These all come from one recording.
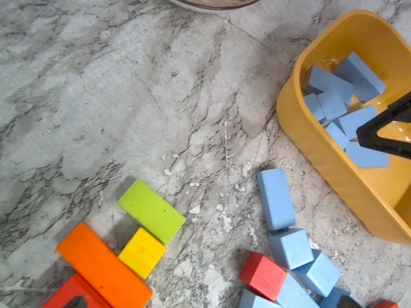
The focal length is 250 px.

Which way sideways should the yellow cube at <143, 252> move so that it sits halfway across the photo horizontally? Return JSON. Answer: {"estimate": "right"}
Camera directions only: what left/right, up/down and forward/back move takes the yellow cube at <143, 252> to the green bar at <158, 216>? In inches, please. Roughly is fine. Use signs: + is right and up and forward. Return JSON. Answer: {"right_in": 0, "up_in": 1, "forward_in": 1}
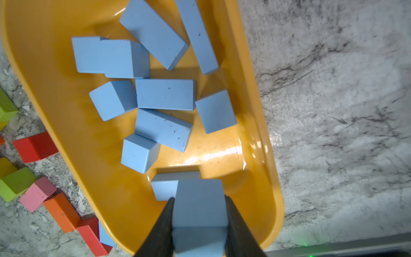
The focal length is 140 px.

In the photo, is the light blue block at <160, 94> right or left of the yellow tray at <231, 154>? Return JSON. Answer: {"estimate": "left"}
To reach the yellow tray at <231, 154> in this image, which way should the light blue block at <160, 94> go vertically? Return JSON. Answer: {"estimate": "down"}
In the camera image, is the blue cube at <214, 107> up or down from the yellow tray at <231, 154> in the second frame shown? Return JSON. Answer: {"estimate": "up"}
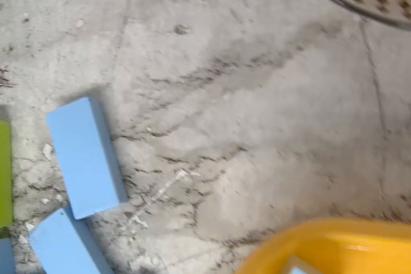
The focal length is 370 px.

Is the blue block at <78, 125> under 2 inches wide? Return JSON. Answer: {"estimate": true}
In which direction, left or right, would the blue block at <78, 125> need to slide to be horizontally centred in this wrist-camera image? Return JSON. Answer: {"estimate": "right"}
